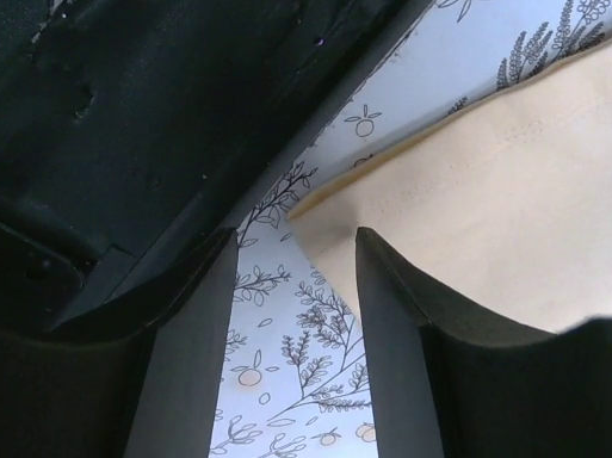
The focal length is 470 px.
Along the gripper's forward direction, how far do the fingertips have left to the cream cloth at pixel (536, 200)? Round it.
about 0.02 m
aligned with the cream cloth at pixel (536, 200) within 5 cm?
no
